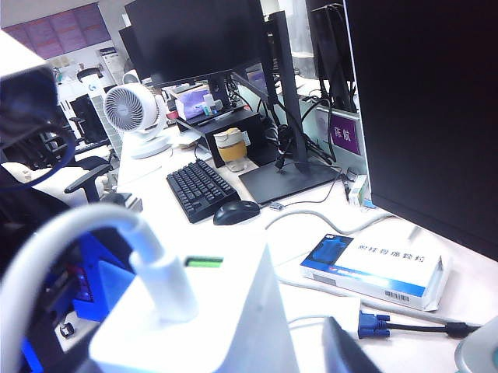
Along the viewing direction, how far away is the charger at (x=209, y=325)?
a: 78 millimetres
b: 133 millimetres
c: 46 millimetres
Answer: a
